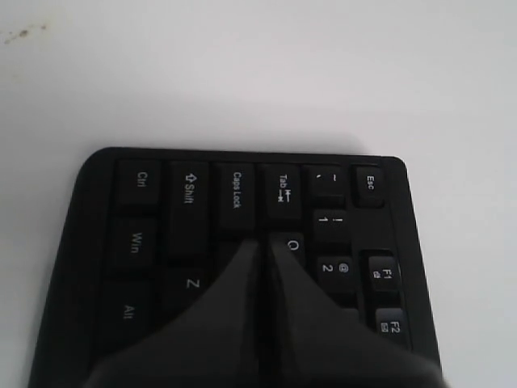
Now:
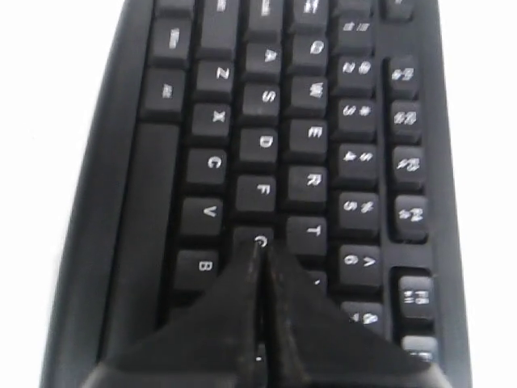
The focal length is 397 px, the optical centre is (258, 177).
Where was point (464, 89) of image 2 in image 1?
[437, 261]
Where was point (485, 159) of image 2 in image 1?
[465, 340]
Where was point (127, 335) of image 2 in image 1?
out of view
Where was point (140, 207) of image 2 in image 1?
out of view
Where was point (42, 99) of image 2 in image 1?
out of view
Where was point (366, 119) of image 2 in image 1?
hidden
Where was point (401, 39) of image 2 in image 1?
[378, 226]
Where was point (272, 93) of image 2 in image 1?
hidden
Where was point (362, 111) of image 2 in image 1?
hidden
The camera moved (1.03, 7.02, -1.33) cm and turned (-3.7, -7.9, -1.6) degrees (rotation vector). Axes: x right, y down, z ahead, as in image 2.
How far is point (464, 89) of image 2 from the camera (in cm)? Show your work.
Same point in image 1: (437, 261)
Lens distortion: small
With the camera's turn undone = (437, 261) rotated by (3.7, 7.9, 1.6) degrees = (503, 246)
Parallax in y = 246 − 89 = 157 px
Pixels from centre = 246 − 177 = 69 px
Depth = (focal length × move down − pixels from centre × move ahead) / parallax = (397 × 7.02 − 69 × (-1.33)) / 157 = (2786.94 − (-91.77)) / 157 = 2878.71 / 157 = 18.3 cm
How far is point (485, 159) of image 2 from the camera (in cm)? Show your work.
Same point in image 1: (465, 340)
Lens distortion: small
With the camera's turn undone = (465, 340) rotated by (3.7, 7.9, 1.6) degrees = (529, 330)
Parallax in y = 330 − 159 = 171 px
Pixels from centre = 330 − 177 = 153 px
Depth = (focal length × move down − pixels from centre × move ahead) / parallax = (397 × 7.02 − 153 × (-1.33)) / 171 = (2786.94 − (-203.49)) / 171 = 2990.43 / 171 = 17.5 cm
